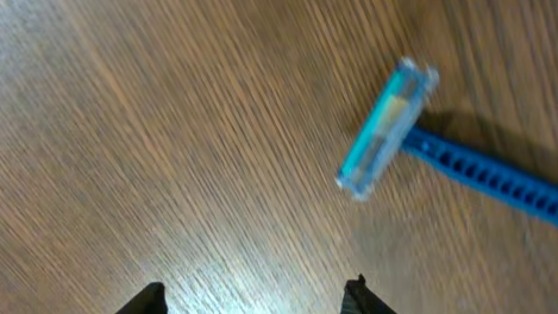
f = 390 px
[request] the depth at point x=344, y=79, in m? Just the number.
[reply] 0.129
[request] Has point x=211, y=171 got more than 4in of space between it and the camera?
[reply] Yes
